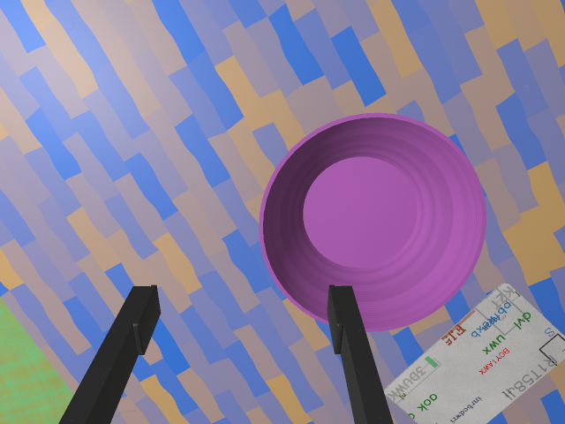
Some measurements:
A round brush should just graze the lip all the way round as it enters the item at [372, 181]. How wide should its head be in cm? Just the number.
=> 8.7
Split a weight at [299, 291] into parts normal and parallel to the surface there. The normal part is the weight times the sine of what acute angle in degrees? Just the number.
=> 27
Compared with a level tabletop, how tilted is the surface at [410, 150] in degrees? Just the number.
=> 58
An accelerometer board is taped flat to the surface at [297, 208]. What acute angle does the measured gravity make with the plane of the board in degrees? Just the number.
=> 34
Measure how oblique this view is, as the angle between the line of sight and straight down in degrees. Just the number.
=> 12
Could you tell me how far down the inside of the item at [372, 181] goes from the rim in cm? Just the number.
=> 2.8
